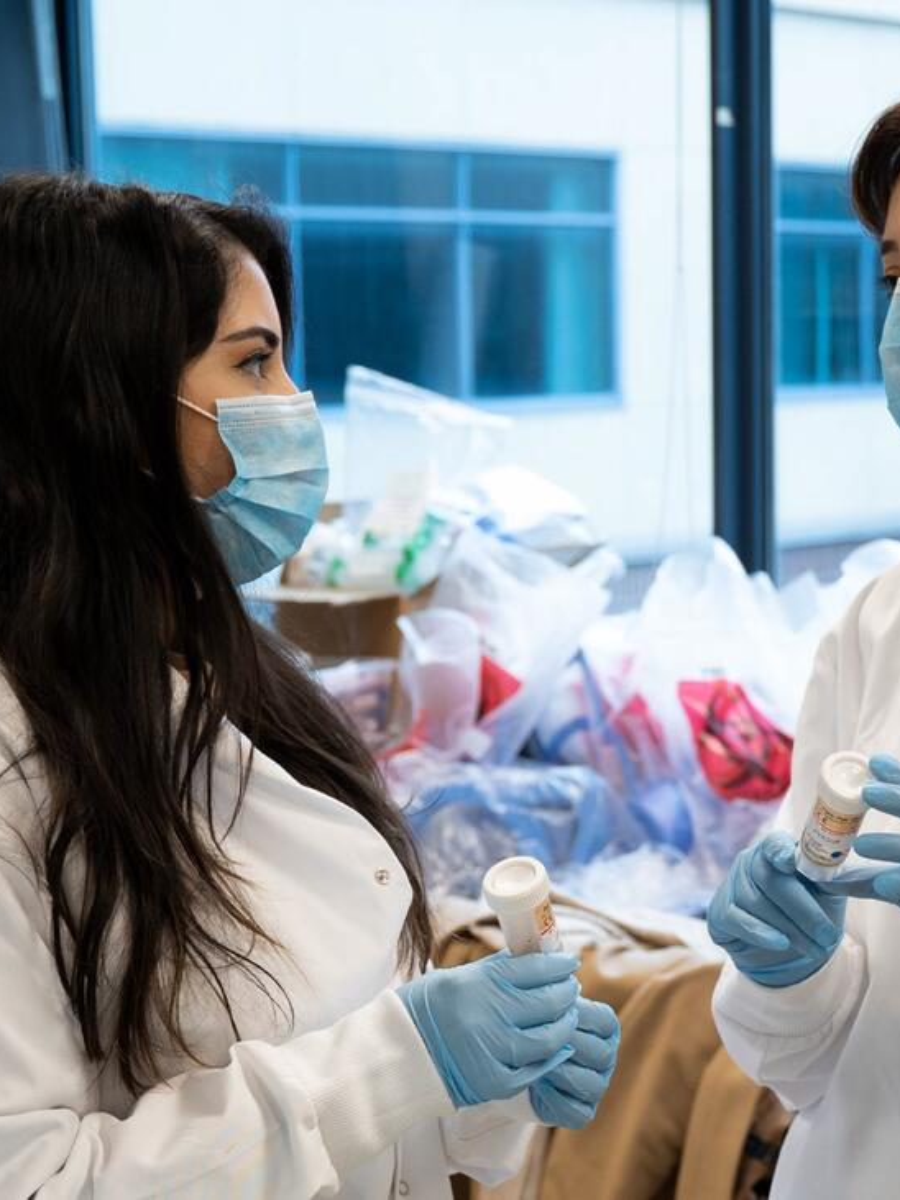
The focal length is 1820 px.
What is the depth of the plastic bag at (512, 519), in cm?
357.0
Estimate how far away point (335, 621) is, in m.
3.38
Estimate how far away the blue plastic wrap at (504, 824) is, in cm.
295.3
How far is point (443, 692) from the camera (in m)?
3.20
